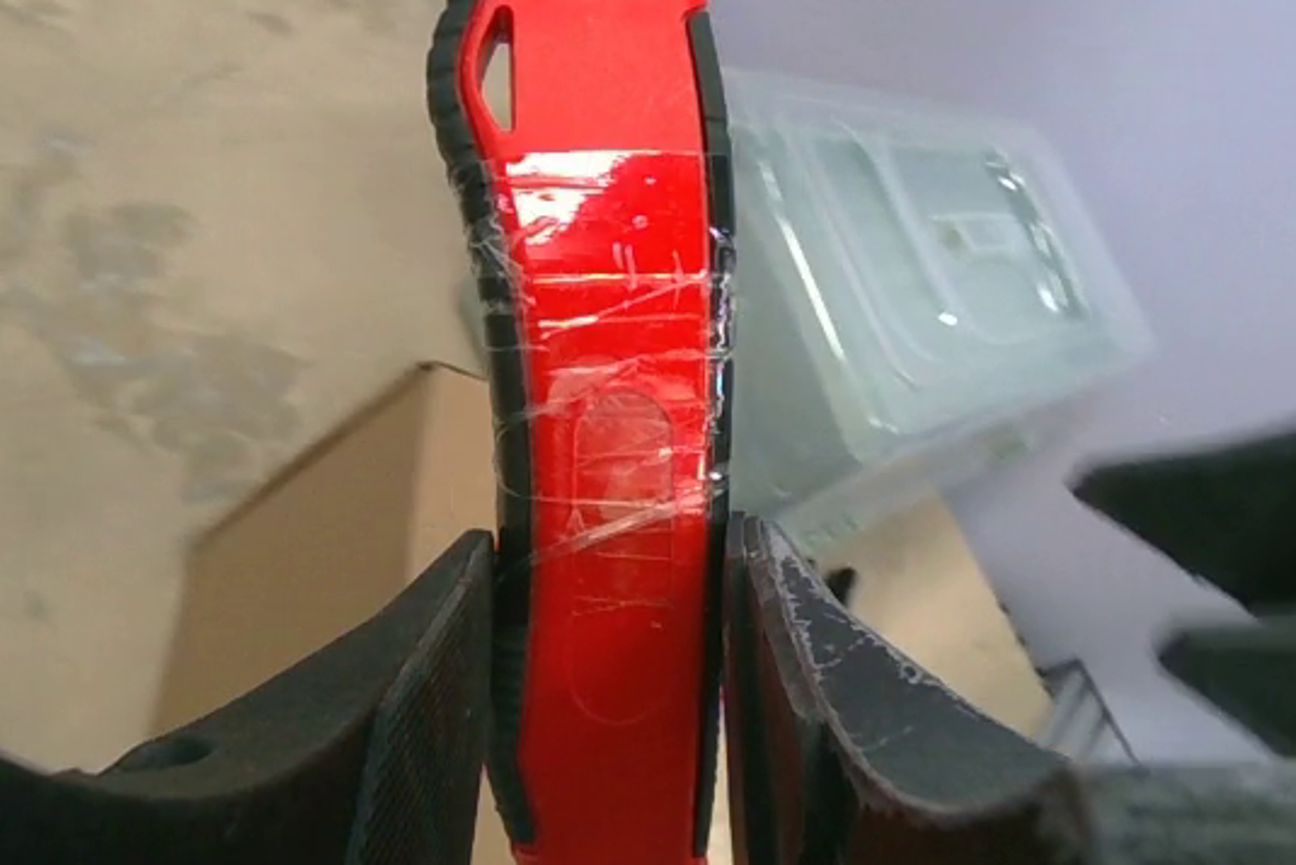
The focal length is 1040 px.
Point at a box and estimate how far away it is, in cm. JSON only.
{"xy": [354, 514], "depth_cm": 31.4}
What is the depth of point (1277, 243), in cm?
72.1
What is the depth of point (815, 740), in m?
0.078
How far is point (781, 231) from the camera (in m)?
0.449
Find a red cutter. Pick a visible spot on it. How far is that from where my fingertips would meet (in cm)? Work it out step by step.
Where the fingertips would meet: at (626, 537), depth: about 14.8 cm
Red cutter: at (592, 175), depth: about 13.4 cm
Forward = object depth - fingertip depth = 13.4 - 14.8 = -1.4 cm
Right of the fingertips: about -0.4 cm
Down from the fingertips: about -4.9 cm
Total distance = sqrt(forward^2 + right^2 + down^2) = sqrt((-1.4)^2 + (-0.4)^2 + (-4.9)^2) = 5.1 cm
